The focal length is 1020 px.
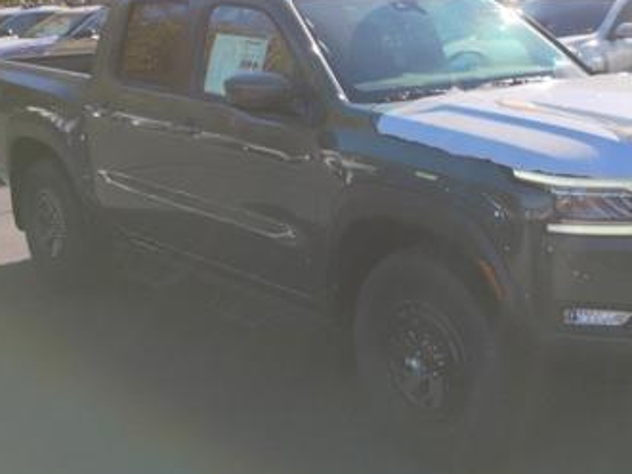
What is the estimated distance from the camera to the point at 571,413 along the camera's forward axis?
4298 mm

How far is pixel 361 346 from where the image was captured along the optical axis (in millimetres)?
4014

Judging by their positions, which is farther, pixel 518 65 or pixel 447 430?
pixel 518 65

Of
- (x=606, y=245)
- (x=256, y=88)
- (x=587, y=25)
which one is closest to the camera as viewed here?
(x=606, y=245)

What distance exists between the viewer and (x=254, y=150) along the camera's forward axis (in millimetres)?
4327

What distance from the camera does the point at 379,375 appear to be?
398cm

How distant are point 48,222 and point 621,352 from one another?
13.1 feet

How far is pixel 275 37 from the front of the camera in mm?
4347

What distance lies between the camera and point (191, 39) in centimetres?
484

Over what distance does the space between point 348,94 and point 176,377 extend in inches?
66.2

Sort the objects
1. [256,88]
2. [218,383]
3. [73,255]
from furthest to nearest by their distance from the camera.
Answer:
[73,255]
[218,383]
[256,88]

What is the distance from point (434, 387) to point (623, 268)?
879mm

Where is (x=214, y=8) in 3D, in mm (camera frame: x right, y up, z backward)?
(-473, 1067, -4750)

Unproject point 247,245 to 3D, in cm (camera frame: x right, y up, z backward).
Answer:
(-30, -3, -448)

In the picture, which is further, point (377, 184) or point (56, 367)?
point (56, 367)

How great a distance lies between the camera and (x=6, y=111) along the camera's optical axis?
6.39 m

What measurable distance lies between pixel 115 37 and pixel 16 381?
1.82 meters

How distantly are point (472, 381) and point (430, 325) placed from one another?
263 mm

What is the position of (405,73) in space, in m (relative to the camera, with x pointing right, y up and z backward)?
(0.38, 0.69, -4.24)

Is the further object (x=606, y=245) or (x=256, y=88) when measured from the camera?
(x=256, y=88)

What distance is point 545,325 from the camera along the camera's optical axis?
3.33 metres

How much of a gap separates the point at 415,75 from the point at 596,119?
2.91 ft

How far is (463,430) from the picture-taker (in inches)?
144
